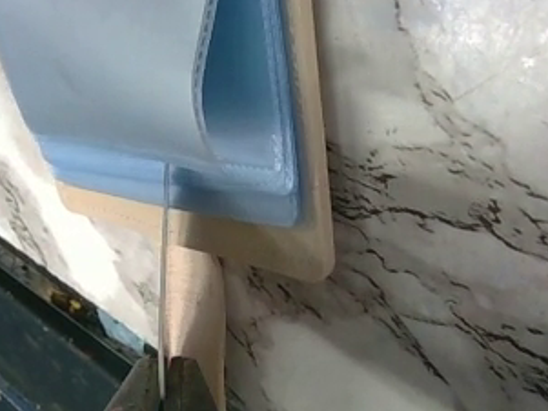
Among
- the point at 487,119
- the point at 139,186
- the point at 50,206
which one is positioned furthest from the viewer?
the point at 50,206

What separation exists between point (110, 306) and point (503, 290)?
0.132 metres

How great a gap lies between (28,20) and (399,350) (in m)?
0.102

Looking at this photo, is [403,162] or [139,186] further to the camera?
[139,186]

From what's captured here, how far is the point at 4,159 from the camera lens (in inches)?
9.03

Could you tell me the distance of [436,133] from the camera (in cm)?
12.5

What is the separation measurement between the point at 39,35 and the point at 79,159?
34 millimetres

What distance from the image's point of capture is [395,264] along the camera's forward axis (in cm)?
14.0

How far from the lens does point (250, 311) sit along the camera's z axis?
0.175 metres

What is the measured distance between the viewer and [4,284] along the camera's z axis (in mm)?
281

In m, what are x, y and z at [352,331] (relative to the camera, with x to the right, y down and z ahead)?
(0.017, 0.027, 0.154)

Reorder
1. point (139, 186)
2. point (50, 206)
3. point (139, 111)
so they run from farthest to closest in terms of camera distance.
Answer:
1. point (50, 206)
2. point (139, 186)
3. point (139, 111)

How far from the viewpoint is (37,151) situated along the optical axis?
0.214m

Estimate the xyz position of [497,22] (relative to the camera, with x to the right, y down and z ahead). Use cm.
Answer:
(3.3, -2.7, 11.2)

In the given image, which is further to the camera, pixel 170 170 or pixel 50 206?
pixel 50 206

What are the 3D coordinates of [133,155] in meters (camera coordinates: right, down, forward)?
(-0.030, -0.011, 0.154)

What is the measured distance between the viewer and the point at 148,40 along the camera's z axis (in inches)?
5.03

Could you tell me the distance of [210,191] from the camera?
0.147 meters

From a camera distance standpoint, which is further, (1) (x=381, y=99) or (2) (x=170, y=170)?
(2) (x=170, y=170)

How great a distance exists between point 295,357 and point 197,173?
0.053 meters

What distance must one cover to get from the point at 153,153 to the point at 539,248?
0.075m

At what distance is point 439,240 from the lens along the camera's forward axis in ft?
0.432

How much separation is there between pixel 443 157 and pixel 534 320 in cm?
3.2
